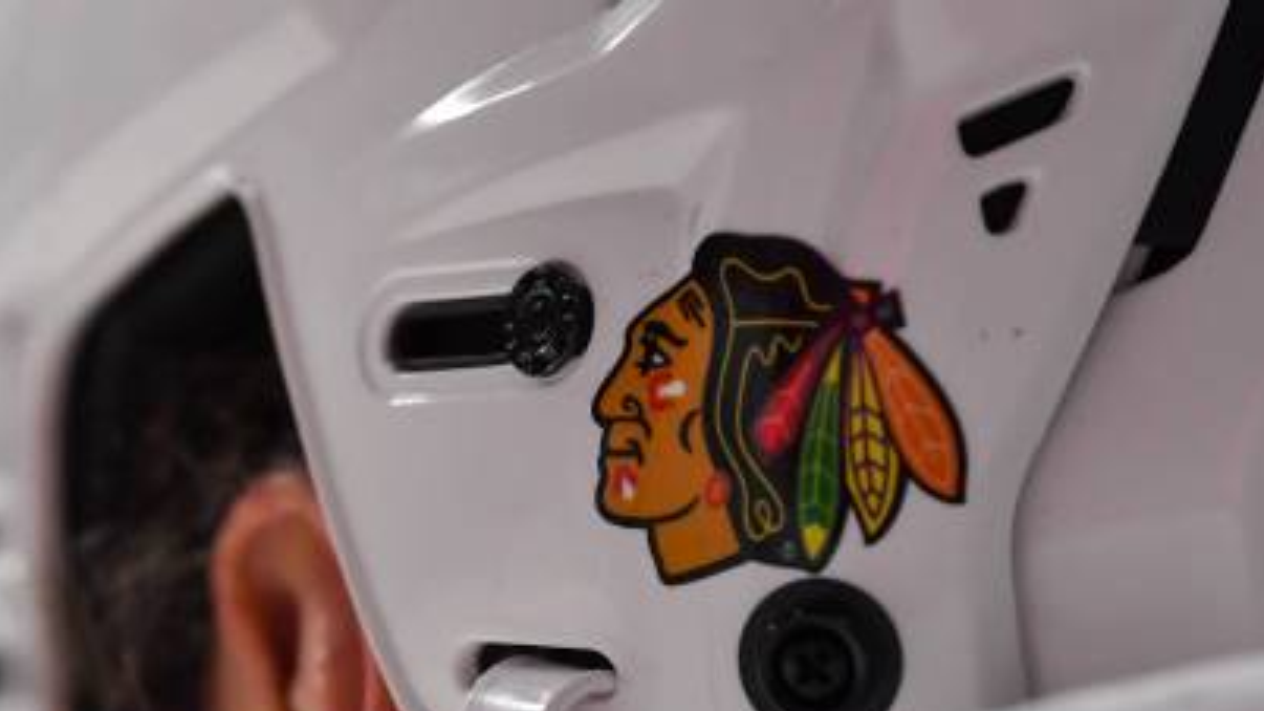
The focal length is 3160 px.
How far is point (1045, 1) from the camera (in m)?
0.398
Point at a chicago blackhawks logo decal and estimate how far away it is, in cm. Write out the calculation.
Position in the image: (768, 413)
Opposite edges: (602, 457), (929, 372)
Span in the image = √((929 − 602)² + (457 − 372)²) = 338 px
Physical span ≈ 4.4 cm
Distance = focal length × physical span ÷ span in the image = 3160 × 4.4 ÷ 338 = 41.1 cm
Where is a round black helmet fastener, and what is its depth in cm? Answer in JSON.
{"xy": [822, 662], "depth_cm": 41.1}
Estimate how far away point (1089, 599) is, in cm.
40.1
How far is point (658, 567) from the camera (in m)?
0.421
